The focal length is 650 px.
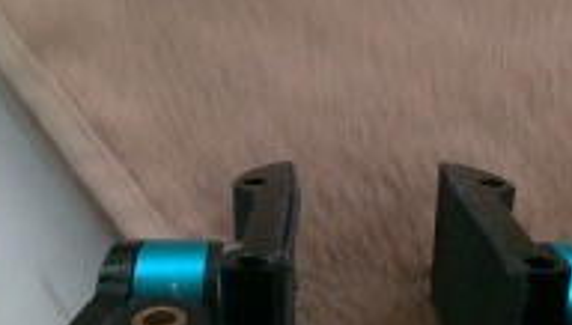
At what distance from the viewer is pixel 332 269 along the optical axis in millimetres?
117

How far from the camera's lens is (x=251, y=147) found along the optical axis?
0.135 metres

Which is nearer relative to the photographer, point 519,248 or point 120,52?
point 519,248

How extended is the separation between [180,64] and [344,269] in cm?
6.1

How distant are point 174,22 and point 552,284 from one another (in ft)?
0.360

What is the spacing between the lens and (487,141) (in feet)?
0.463

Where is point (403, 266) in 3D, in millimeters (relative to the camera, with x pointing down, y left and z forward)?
(19, -22, 118)

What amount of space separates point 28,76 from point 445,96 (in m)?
0.090

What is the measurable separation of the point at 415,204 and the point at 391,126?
0.81 inches

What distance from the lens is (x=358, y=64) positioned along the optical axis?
0.497 feet

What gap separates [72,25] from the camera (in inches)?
5.83

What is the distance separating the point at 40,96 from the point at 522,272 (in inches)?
3.92

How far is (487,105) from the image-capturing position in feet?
0.483

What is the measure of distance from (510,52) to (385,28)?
3.1 centimetres

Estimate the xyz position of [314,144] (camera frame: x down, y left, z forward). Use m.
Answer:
(-0.004, -0.006, 0.136)

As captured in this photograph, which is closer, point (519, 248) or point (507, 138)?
point (519, 248)

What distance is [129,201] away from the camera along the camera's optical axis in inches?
4.57

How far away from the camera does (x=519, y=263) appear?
74mm

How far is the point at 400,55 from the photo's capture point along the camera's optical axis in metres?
0.155

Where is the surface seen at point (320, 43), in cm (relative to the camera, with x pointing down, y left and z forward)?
(-2.8, -0.8, 15.4)
